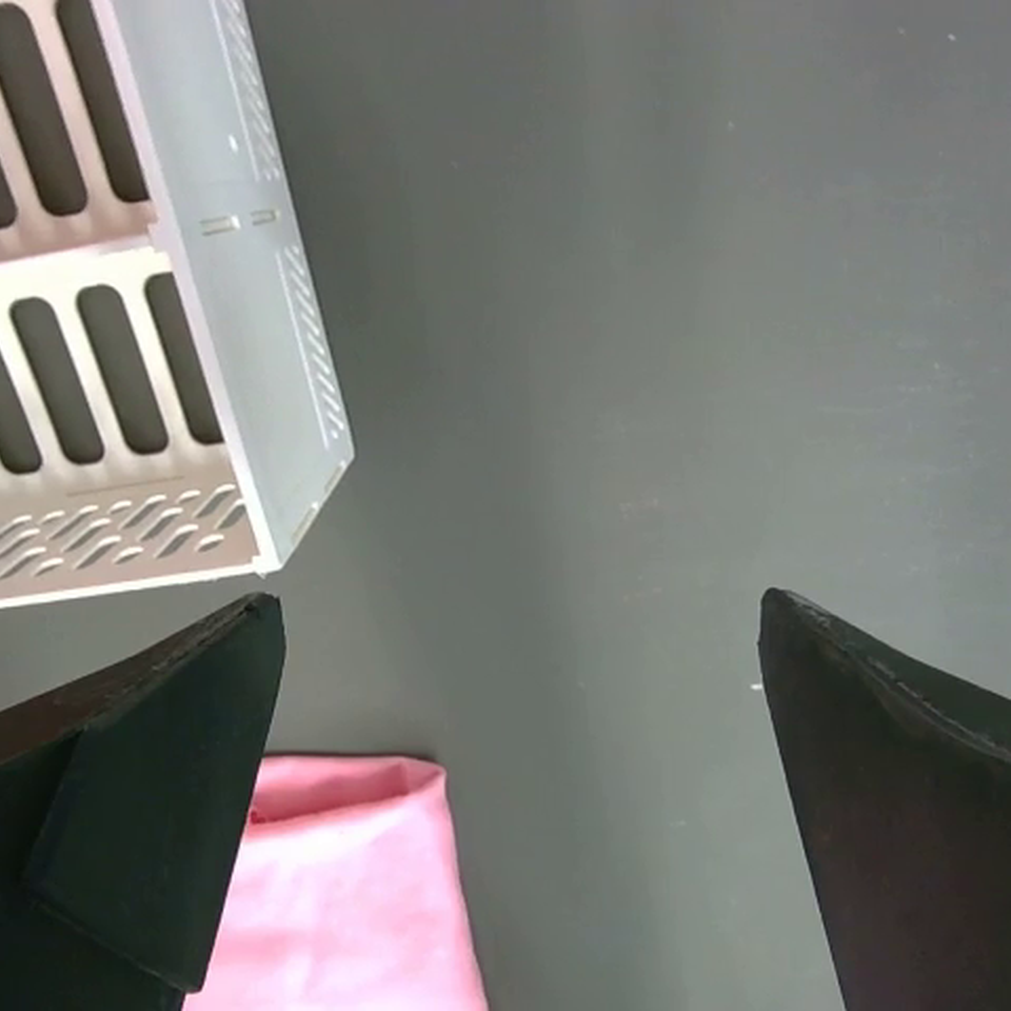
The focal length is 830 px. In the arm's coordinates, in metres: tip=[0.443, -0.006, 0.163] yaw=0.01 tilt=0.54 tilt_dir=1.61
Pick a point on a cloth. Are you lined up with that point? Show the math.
Cloth: pixel (344, 917)
Spot straight below the gripper: (531, 430)
Error right in the picture ≈ -0.078 m
Error up in the picture ≈ -0.200 m
Picture right, in the arm's axes = (cos(yaw), sin(yaw)) = (cos(0.01), sin(0.01)) = (1.000, 0.010)
Picture up, in the arm's axes = (-sin(yaw), cos(yaw)) = (-0.010, 1.000)
Move = error right × picture right + error up × picture up = -0.078 × (1.000, 0.010) + (-0.200) × (-0.010, 1.000) = (-0.076, -0.201) m
Target = tip + move = (0.443, -0.006) + (-0.076, -0.201) = (0.367, -0.207) m
Distance to move = √((-0.076)² + (-0.201)²) = 0.215 m
Lined up (within 0.02 m)? 0.215 ≥ 0.02, so no
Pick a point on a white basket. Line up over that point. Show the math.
White basket: pixel (45, 443)
Spot straight below the gripper: (531, 430)
Error right in the picture ≈ -0.170 m
Error up in the picture ≈ -0.002 m
Picture right, in the arm's axes = (cos(yaw), sin(yaw)) = (cos(0.01), sin(0.01)) = (1.000, 0.010)
Picture up, in the arm's axes = (-sin(yaw), cos(yaw)) = (-0.010, 1.000)
Move = error right × picture right + error up × picture up = -0.170 × (1.000, 0.010) + (-0.002) × (-0.010, 1.000) = (-0.170, -0.004) m
Target = tip + move = (0.443, -0.006) + (-0.170, -0.004) = (0.273, -0.010) m
Distance to move = √((-0.170)² + (-0.004)²) = 0.170 m
Lined up to begin with (within 0.02 m)? 0.170 ≥ 0.02, so no
